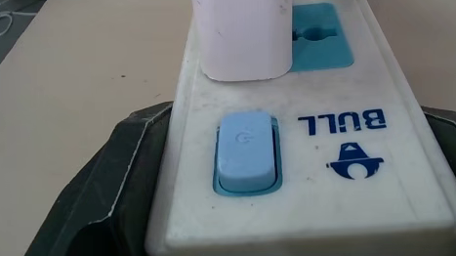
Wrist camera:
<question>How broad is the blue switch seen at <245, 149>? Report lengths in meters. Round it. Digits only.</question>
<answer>0.01</answer>
